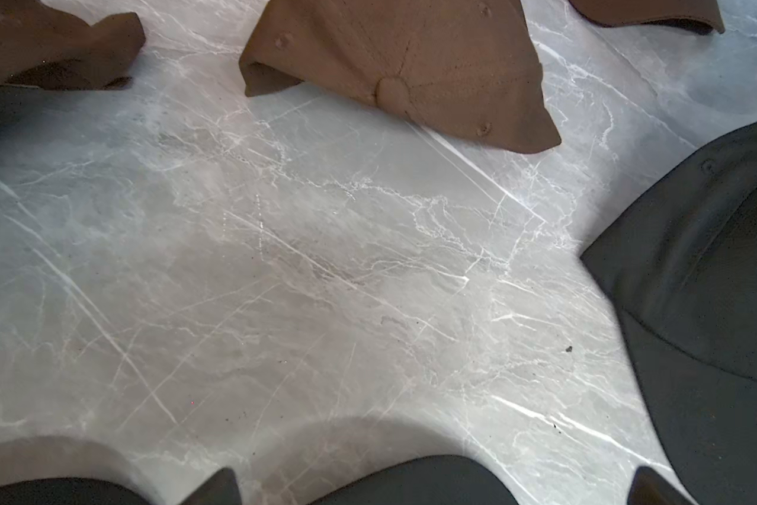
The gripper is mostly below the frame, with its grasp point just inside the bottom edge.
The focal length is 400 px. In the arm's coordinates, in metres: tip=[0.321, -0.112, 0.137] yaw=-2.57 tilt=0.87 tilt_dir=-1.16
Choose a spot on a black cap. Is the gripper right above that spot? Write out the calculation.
Black cap: at (756, 251)
Going straight down, the gripper lands at: (403, 464)
Gap right in the image ≈ 0.185 m
Gap up in the image ≈ 0.096 m
Image right, in the arm's axes = (cos(yaw), sin(yaw)) = (cos(-2.57), sin(-2.57)) = (-0.841, -0.541)
Image up, in the arm's axes = (-sin(yaw), cos(yaw)) = (0.541, -0.841)
Move = gap right · image right + gap up · image up = 0.185 · (-0.841, -0.541) + 0.096 · (0.541, -0.841) = (-0.104, -0.181) m
Target = tip + move = (0.321, -0.112) + (-0.104, -0.181) = (0.217, -0.293) m
Distance to move = √((-0.104)² + (-0.181)²) = 0.209 m
Lined up (within 0.02 m)? 0.209 ≥ 0.02, so no
